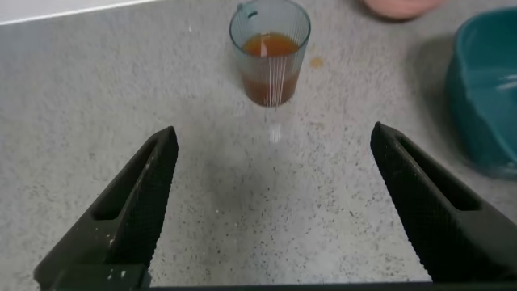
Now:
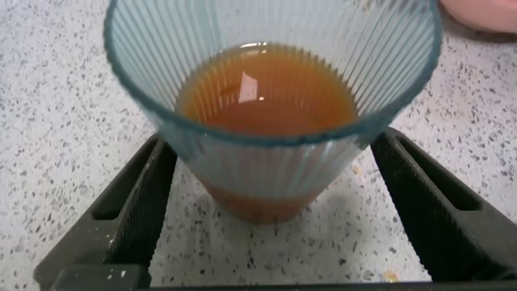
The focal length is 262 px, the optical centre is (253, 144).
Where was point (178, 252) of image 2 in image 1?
[234, 117]
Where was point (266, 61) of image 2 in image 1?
[267, 38]
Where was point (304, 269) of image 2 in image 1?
[283, 121]
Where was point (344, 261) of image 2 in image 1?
[299, 118]
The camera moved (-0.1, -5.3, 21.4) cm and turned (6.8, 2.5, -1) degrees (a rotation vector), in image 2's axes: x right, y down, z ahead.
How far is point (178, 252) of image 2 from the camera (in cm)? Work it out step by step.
Same point in image 1: (234, 117)
Lens distortion: small
With the camera's turn undone = (234, 117) rotated by (-6.8, -2.5, 1) degrees = (223, 148)
Shift in y = 148 − 252 = -104 px
Pixels from centre = 148 − 144 = 4 px
Depth = (focal length × move down − pixels from centre × move ahead) ÷ shift = (262 × (-5.3) − 4 × 21.4) ÷ (-104) = (-1388.6 − 85.6) ÷ (-104) = -1474.2 ÷ (-104) = 14.2 cm
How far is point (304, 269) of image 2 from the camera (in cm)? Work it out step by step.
Same point in image 1: (283, 121)
Lens distortion: small
With the camera's turn undone = (283, 121) rotated by (-6.8, -2.5, 1) degrees = (272, 153)
Shift in y = 153 − 269 = -116 px
Pixels from centre = 153 − 144 = 9 px
Depth = (focal length × move down − pixels from centre × move ahead) ÷ shift = (262 × (-5.3) − 9 × 21.4) ÷ (-116) = (-1388.6 − 192.6) ÷ (-116) = -1581.2 ÷ (-116) = 13.6 cm
